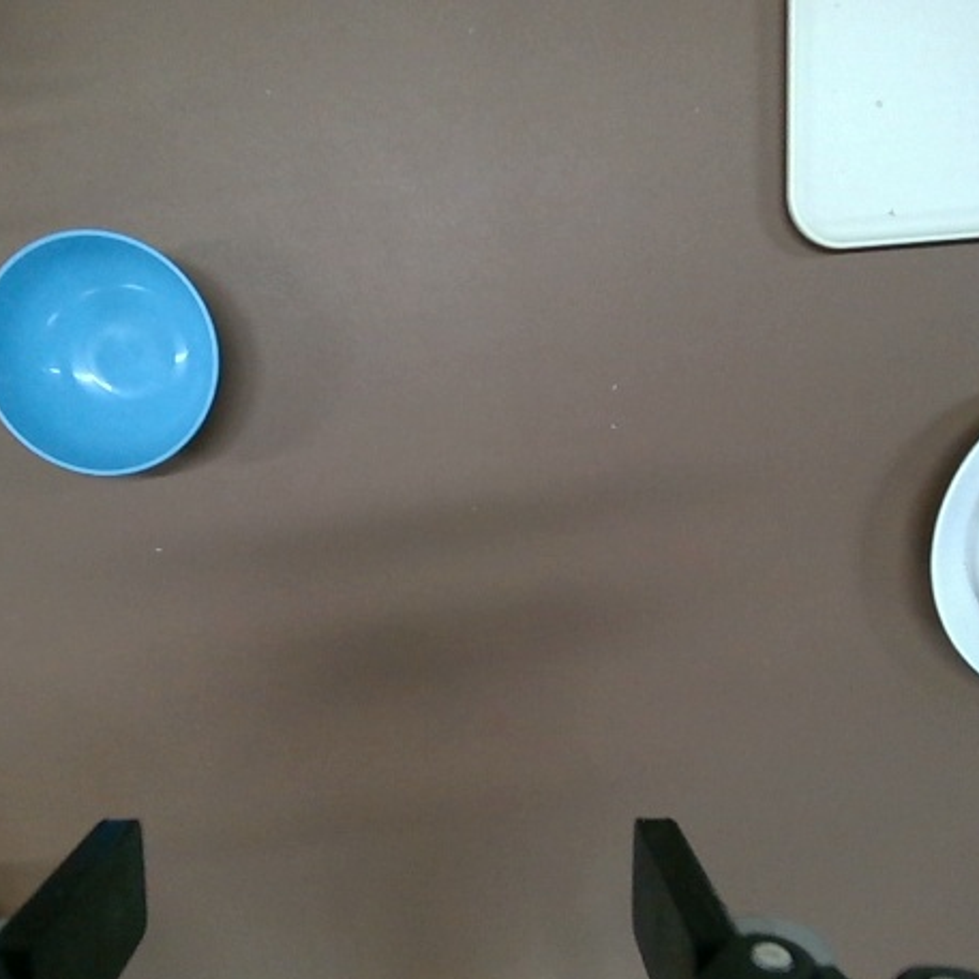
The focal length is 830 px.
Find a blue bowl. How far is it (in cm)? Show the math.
Location: (97, 341)
Opposite edges: (97, 230), (97, 474)
Size in pixels = 474 − 230 = 244 px
Physical size ≈ 13.8 cm
Distance = focal length × physical size ÷ size in pixels = 830 × 13.8 ÷ 244 = 46.9 cm
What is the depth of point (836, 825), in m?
0.585
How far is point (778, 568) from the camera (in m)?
0.546
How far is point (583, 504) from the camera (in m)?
0.535
